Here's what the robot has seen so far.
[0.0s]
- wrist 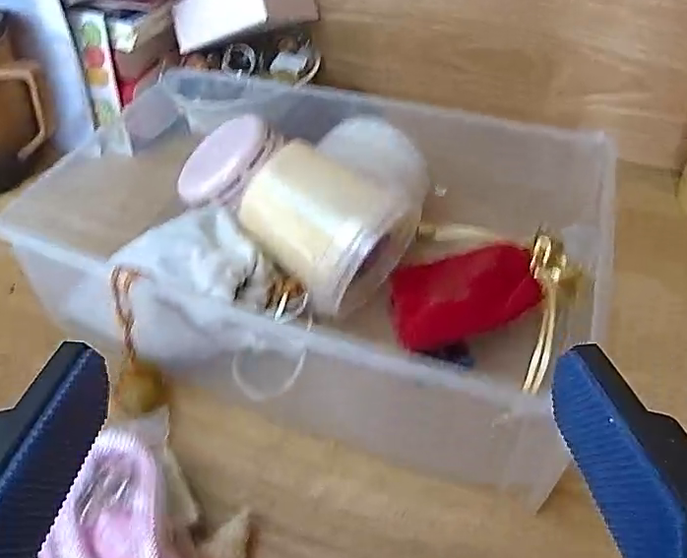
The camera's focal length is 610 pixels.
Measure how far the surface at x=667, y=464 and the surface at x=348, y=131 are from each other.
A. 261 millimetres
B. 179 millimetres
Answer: A.
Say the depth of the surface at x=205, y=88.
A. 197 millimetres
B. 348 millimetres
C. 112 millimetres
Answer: B.
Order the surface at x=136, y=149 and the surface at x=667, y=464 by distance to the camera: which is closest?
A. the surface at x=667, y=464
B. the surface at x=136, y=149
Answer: A.
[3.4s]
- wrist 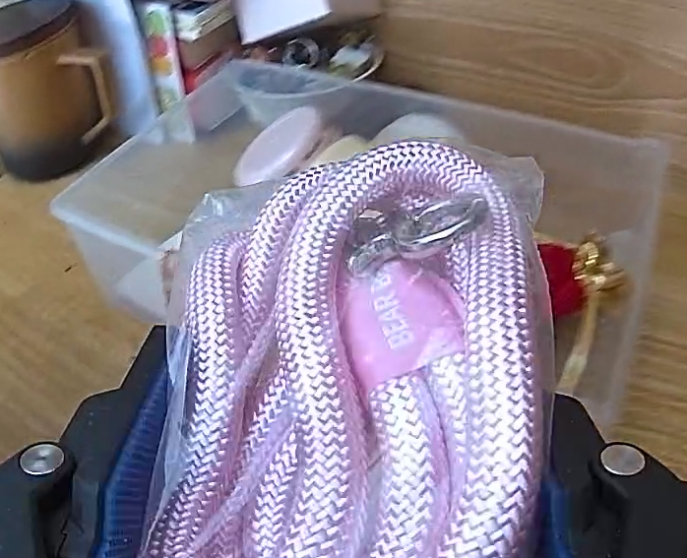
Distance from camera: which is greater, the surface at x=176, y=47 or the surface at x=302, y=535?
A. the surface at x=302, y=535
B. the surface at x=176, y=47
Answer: B.
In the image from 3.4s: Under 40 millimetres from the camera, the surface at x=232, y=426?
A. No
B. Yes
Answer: A.
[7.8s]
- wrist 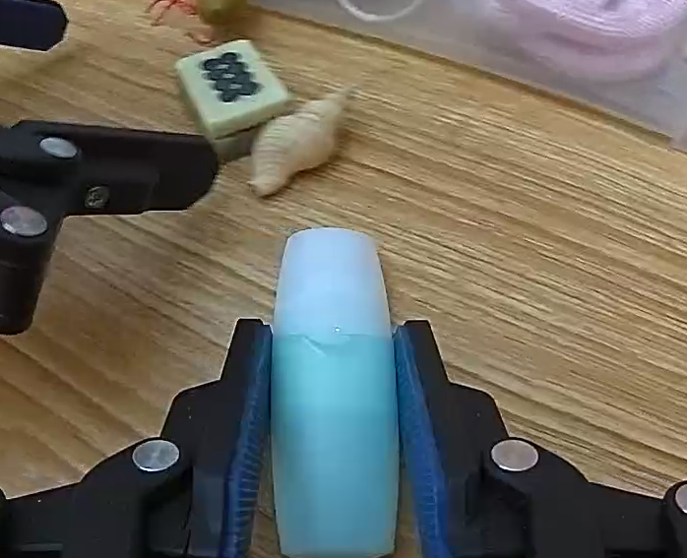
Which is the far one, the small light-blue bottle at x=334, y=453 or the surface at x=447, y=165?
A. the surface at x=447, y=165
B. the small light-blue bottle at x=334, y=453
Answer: A.
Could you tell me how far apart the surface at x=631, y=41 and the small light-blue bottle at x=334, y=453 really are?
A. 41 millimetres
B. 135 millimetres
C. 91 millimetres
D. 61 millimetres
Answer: B.
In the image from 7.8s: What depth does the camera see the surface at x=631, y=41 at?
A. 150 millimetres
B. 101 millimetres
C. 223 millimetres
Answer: A.
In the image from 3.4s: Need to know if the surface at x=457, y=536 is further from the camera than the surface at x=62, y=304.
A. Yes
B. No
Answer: B.
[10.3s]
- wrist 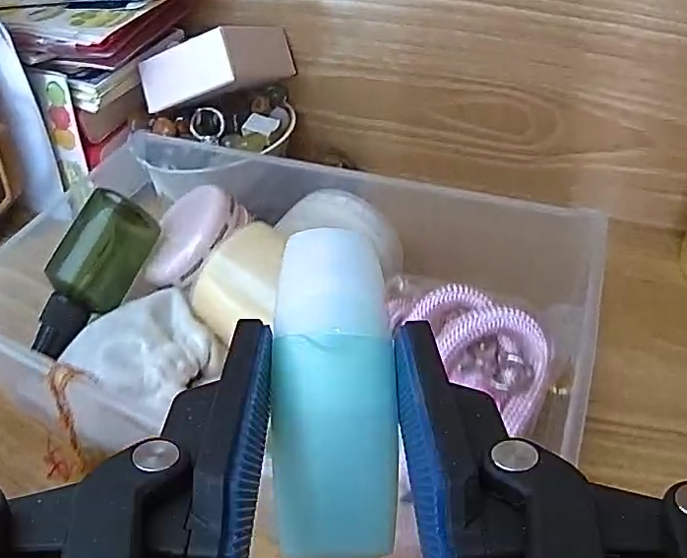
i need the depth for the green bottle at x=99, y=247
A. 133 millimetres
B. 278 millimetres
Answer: B.
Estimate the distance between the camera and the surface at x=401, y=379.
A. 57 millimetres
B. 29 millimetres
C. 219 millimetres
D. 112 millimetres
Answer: D.
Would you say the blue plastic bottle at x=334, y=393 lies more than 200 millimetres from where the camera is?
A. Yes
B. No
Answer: B.
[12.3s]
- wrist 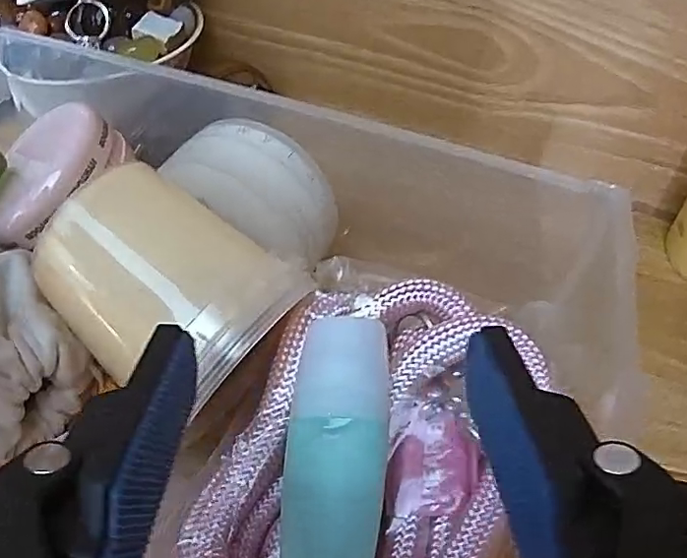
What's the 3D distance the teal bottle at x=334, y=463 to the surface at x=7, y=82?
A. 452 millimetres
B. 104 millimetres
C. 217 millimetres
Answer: C.
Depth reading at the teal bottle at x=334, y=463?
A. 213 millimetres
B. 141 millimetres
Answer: B.
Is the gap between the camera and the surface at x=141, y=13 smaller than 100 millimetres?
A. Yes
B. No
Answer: B.
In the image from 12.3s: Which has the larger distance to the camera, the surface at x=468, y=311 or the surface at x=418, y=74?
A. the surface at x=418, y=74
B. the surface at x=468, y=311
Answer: A.
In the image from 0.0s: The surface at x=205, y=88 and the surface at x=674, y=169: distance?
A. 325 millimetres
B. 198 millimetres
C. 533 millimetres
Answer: A.
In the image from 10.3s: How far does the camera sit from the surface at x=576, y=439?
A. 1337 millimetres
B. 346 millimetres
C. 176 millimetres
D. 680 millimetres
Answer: C.
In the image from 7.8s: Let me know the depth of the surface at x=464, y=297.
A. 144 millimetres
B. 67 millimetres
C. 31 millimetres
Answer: A.
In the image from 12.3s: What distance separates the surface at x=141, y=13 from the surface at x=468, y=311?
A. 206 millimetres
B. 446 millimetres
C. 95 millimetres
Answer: A.
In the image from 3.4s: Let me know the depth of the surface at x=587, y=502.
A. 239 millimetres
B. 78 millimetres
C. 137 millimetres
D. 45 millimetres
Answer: B.
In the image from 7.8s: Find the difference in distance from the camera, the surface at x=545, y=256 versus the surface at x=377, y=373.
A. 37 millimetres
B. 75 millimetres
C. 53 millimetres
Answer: A.
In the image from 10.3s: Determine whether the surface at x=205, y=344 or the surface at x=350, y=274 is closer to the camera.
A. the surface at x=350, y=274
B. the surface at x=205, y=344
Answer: A.
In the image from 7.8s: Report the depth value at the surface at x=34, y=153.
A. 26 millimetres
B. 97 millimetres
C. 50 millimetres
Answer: B.
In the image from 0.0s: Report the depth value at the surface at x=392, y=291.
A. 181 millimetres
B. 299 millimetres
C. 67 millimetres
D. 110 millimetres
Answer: B.
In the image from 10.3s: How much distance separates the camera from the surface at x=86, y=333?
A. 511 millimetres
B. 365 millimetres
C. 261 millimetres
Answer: C.
